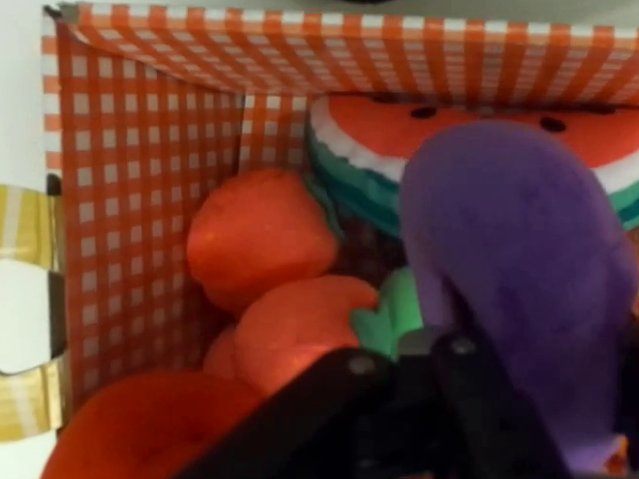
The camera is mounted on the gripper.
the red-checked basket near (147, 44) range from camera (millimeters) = 206
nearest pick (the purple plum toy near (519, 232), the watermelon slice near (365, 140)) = purple plum toy
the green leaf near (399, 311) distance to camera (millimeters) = 235
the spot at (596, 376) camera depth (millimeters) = 138
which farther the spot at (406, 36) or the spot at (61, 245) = spot at (61, 245)
